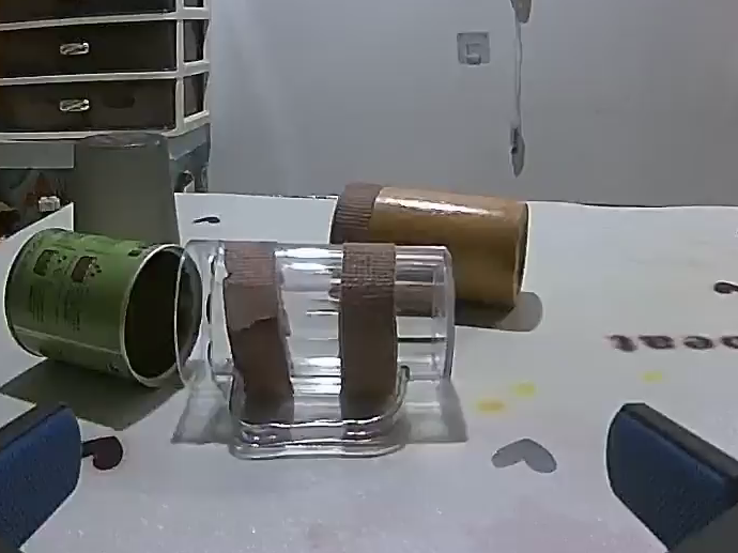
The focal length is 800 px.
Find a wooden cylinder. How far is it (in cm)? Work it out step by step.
Location: (485, 232)
Edge pixels: (331, 228), (524, 256)
Span in pixels = sqrt((524 - 331)^2 + (256 - 228)^2) = 195 px
Actual span ≈ 12.3 cm
Depth = focal length * actual span / span in pixels = 800 * 12.3 / 195 = 50.5 cm
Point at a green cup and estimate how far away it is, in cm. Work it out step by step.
Location: (105, 304)
Edge pixels: (94, 369), (111, 238)
Span in pixels = sqrt((111 - 94)^2 + (369 - 238)^2) = 132 px
Actual span ≈ 6.8 cm
Depth = focal length * actual span / span in pixels = 800 * 6.8 / 132 = 41.2 cm
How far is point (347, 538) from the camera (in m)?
0.29
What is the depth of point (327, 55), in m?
1.38
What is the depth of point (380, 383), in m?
0.37
